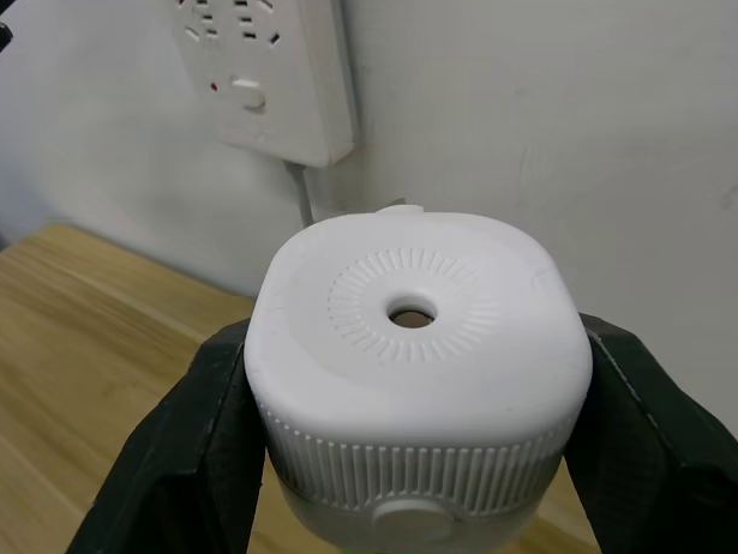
Query: please estimate depth for the mosquito repellent heater at (412, 390)
Result: 6.6 centimeters
Query: how far behind the spot at (389, 329), depth-wise, is the spot at (94, 246)?
Result: 44.3 centimeters
Query: What's the range from the camera to the spot at (675, 160)?
Result: 16.5 centimeters
Query: Can you tell me whether the spot at (521, 193) or the spot at (225, 343) is closer to the camera?
Result: the spot at (225, 343)
Query: Okay, the spot at (462, 483) versus the spot at (394, 23): which one's closer to the camera?
Result: the spot at (462, 483)
